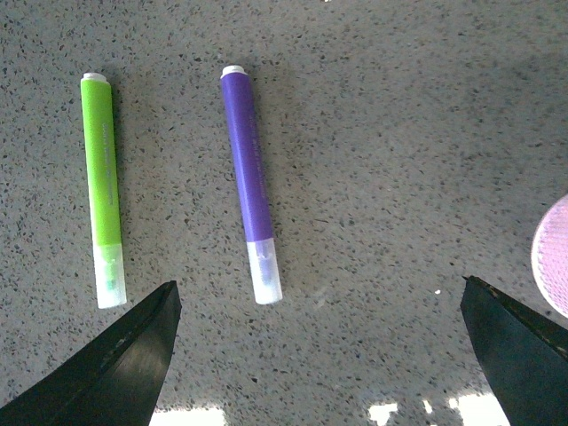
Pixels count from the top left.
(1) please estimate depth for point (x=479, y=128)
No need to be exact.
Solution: Roughly 0.20m.
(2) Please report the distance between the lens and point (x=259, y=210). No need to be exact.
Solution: Around 0.20m.
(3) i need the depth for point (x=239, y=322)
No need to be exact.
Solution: It's about 0.20m away.
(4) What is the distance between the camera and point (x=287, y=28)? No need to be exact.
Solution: About 0.21m from the camera.
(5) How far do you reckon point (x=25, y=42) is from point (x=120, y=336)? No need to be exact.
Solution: It comes to 0.23m.
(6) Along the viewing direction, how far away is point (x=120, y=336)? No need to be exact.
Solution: The depth is 0.07m.
